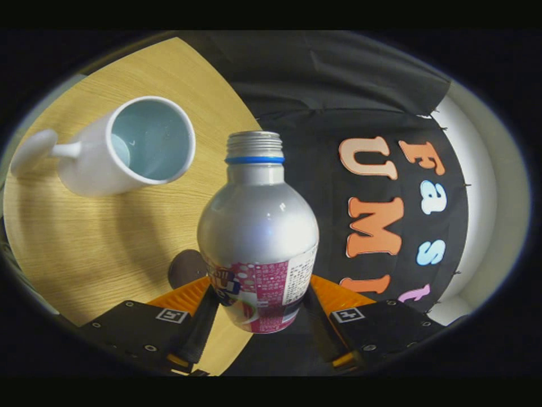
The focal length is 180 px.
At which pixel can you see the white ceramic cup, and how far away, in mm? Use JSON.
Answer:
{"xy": [130, 150], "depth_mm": 148}

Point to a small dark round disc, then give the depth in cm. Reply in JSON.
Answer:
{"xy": [186, 268], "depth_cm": 27.5}

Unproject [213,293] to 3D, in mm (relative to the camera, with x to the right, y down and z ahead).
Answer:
(-40, 74, 110)

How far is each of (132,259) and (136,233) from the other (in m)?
0.04

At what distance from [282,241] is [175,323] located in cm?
6.9

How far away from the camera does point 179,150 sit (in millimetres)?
137

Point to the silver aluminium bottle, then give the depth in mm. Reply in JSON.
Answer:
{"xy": [257, 226], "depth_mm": 79}

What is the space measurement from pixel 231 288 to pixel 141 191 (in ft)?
0.63

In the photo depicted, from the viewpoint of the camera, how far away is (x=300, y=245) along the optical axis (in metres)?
0.09

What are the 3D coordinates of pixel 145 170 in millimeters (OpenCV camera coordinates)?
(-126, -39, 150)

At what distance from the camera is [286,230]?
3.25 inches

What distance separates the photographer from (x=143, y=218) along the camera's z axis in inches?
7.62

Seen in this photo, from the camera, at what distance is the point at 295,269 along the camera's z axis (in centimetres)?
8.9

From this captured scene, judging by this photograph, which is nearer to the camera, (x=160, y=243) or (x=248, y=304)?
(x=248, y=304)

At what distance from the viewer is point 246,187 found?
88 mm

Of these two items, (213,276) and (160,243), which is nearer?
(213,276)

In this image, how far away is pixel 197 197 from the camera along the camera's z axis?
1.095ft

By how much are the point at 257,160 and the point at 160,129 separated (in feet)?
0.40

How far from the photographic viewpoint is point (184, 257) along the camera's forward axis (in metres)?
0.28

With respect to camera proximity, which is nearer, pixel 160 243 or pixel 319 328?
pixel 319 328

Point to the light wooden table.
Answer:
[76, 249]
